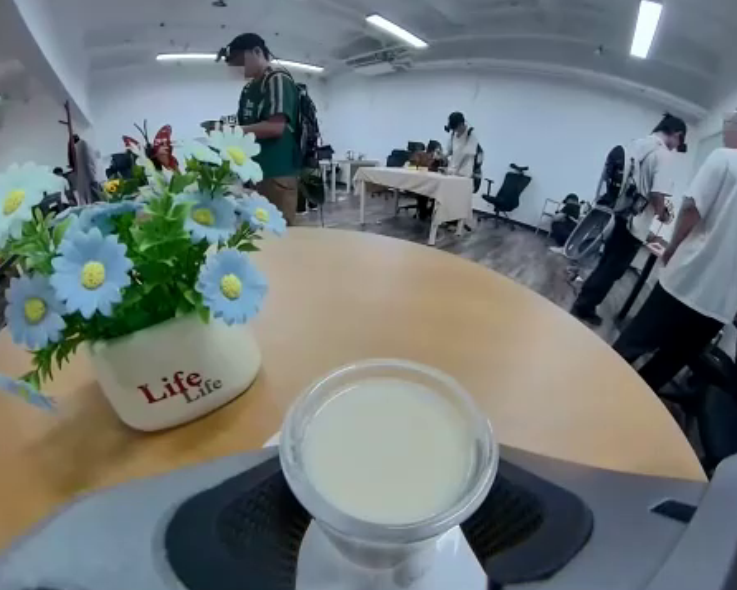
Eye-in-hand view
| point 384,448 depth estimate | 6 centimetres |
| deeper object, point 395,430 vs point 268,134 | point 268,134 |
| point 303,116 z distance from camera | 131 centimetres |
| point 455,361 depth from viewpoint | 22 centimetres |
